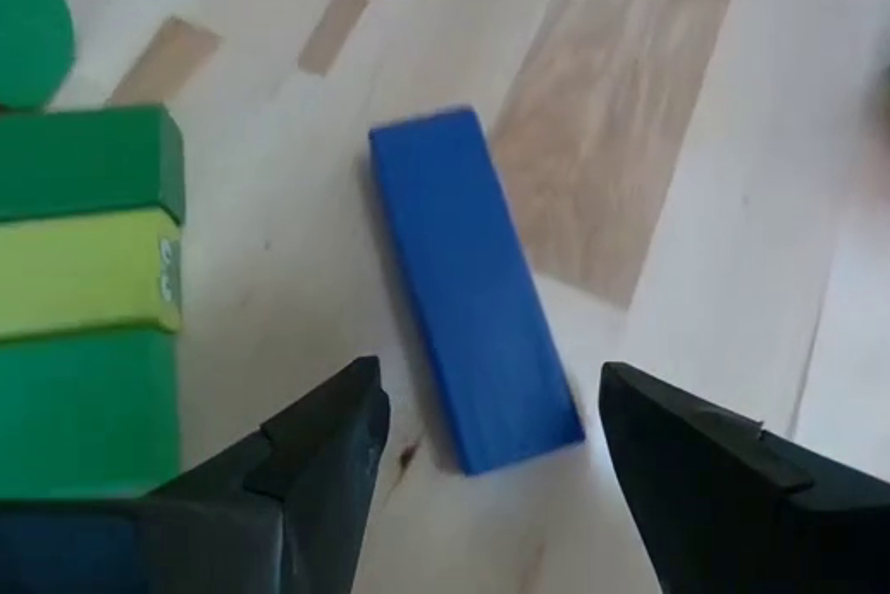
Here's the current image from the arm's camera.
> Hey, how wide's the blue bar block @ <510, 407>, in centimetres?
About 2.4 centimetres.
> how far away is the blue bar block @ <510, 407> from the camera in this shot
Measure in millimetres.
About 106 millimetres.
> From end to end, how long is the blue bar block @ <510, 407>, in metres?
About 0.073 metres.
